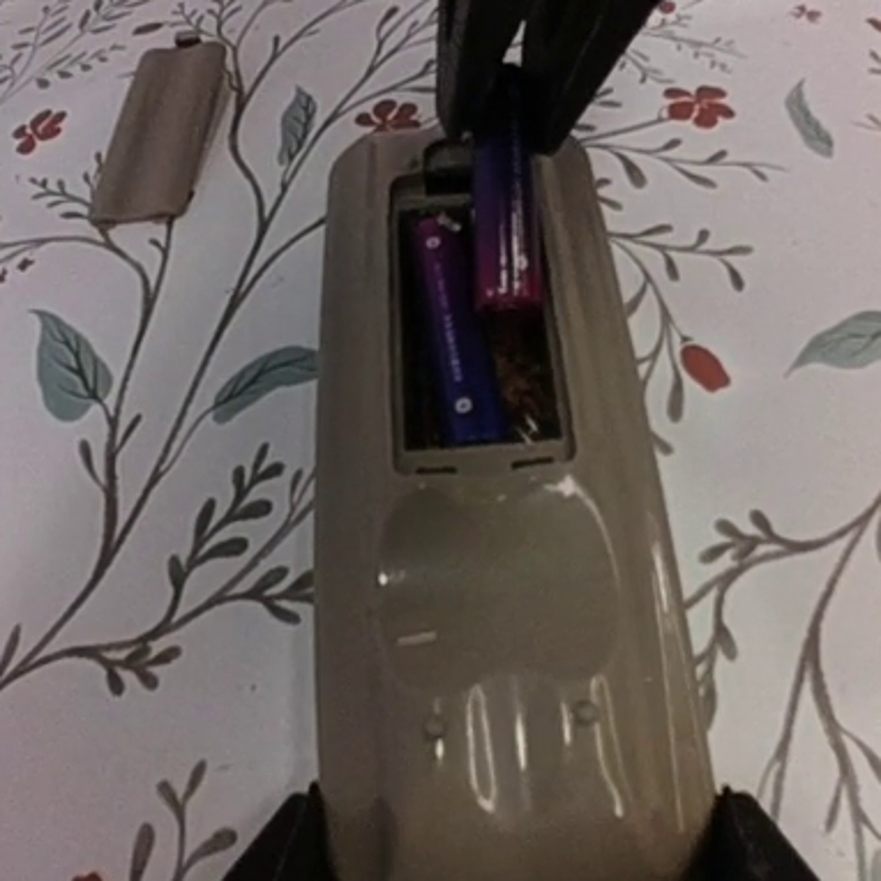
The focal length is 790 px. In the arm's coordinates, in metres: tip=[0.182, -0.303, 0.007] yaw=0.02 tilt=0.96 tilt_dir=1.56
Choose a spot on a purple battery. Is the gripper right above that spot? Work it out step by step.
Purple battery: pixel (471, 418)
Going straight down, the gripper lands at: (517, 830)
Gap right in the picture ≈ -0.007 m
Gap up in the picture ≈ 0.052 m
Picture right, in the arm's axes = (cos(yaw), sin(yaw)) = (cos(0.02), sin(0.02)) = (1.000, 0.020)
Picture up, in the arm's axes = (-sin(yaw), cos(yaw)) = (-0.020, 1.000)
Move = gap right × picture right + gap up × picture up = -0.007 × (1.000, 0.020) + 0.052 × (-0.020, 1.000) = (-0.008, 0.052) m
Goal = tip + move = (0.182, -0.303) + (-0.008, 0.052) = (0.174, -0.251) m
Length of the move = √((-0.008)² + 0.052²) = 0.053 m
Lined up (within 0.02 m)? 0.053 ≥ 0.02, so no
